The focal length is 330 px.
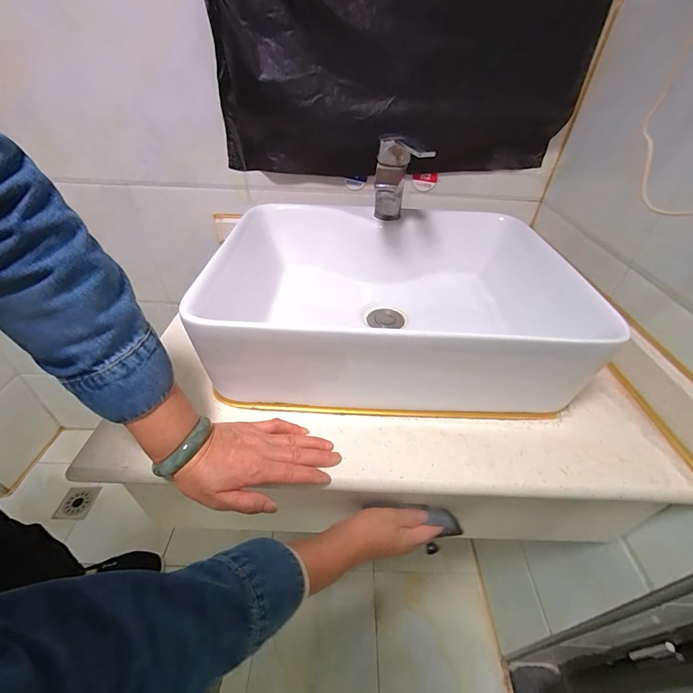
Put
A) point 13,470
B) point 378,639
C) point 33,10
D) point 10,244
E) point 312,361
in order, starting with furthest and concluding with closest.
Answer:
point 13,470, point 378,639, point 33,10, point 312,361, point 10,244

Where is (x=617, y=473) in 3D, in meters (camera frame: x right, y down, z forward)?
(0.298, 0.140, 0.367)

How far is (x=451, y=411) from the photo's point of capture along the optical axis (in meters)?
0.417

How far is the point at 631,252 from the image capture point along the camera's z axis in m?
0.496

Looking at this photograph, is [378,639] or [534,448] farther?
[378,639]

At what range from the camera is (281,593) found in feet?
0.930

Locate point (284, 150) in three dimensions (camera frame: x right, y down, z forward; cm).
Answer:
(-11.9, -37.6, 64.0)

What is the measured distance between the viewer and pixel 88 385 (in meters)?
0.270

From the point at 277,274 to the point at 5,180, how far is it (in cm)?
42.0

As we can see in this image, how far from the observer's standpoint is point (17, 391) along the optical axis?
1.153m

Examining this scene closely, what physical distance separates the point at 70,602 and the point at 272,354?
0.751 feet

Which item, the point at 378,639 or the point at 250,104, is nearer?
the point at 250,104

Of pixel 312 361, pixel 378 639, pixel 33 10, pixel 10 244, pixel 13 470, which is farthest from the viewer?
pixel 13 470

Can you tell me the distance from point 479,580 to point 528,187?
101.1 centimetres

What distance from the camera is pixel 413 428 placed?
40.4 centimetres

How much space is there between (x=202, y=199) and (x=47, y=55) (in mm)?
301

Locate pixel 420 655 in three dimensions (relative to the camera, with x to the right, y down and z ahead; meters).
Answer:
(0.183, 0.757, 0.818)

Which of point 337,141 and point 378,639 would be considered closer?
point 337,141

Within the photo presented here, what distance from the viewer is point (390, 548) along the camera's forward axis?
38.2cm

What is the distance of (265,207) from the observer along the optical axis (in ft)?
1.911

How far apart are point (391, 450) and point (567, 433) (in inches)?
8.78

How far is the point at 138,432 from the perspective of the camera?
0.301m

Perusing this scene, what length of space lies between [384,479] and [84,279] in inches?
12.64
